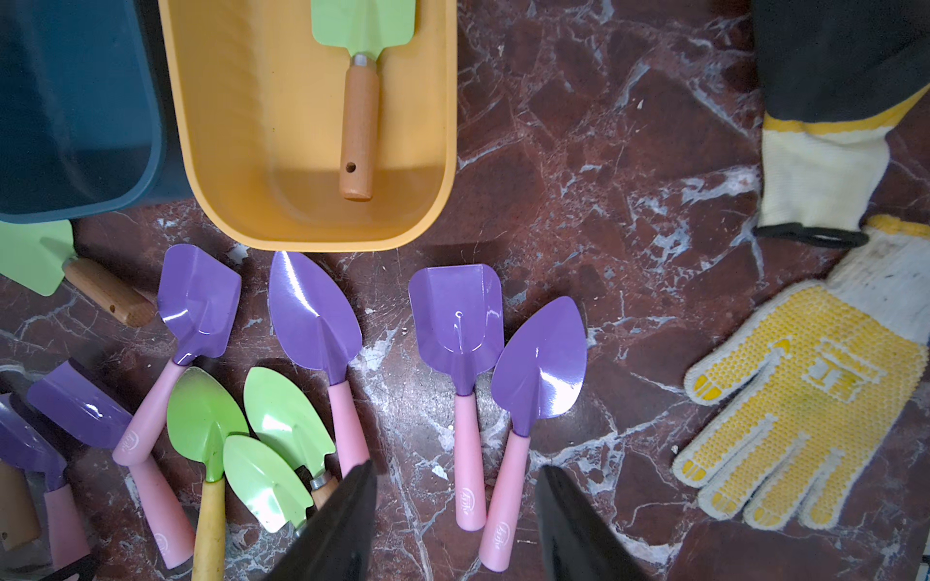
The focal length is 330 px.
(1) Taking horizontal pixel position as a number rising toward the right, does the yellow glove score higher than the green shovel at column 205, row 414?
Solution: Yes
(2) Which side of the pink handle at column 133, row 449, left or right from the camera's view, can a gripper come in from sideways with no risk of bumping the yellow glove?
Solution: Left
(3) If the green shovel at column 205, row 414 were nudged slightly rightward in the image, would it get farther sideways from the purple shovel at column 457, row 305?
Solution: No
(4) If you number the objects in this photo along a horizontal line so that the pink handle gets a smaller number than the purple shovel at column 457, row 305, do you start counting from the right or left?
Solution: Left
